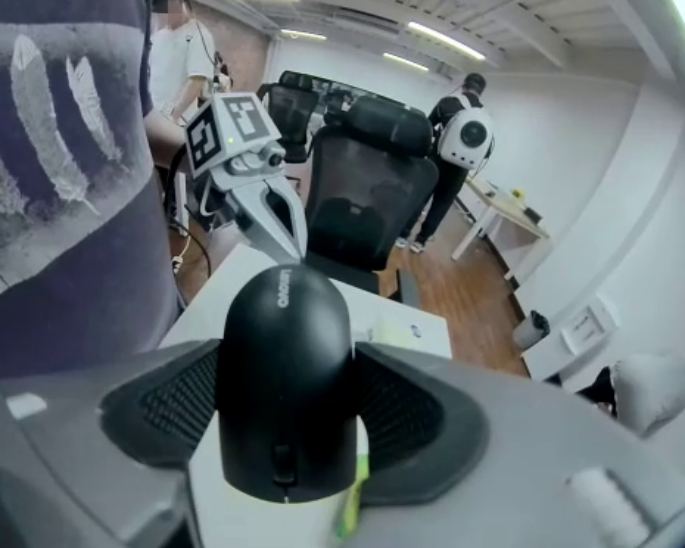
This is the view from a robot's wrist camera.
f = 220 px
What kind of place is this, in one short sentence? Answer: It is an office-like room with white walls and a wooden floor.
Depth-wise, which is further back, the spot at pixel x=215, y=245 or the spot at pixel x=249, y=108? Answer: spot at pixel x=215, y=245
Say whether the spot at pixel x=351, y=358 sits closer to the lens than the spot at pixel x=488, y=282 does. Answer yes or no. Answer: yes
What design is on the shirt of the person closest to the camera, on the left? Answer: Pale feather shapes
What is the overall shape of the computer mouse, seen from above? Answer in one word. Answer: Oval
